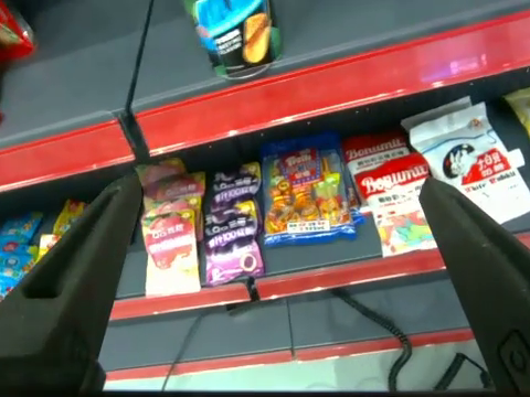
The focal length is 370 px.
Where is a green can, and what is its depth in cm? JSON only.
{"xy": [235, 22], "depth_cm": 26.4}
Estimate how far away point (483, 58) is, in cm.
27.5
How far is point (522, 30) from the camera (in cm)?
26.5
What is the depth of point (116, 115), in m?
0.34
